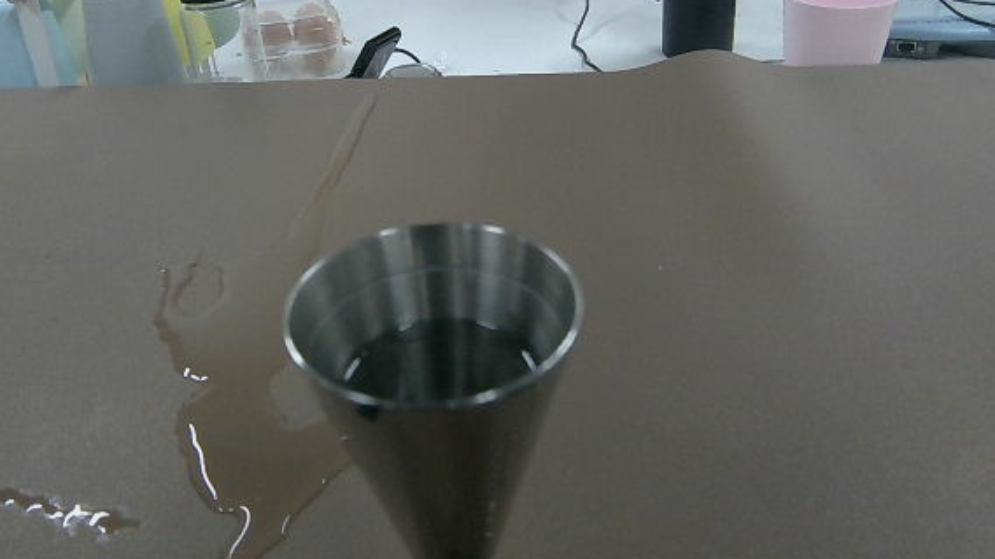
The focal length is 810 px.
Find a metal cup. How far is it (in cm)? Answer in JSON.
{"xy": [431, 335], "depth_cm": 14.8}
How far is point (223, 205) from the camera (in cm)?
41.7
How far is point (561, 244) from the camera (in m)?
0.354
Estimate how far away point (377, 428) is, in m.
0.118
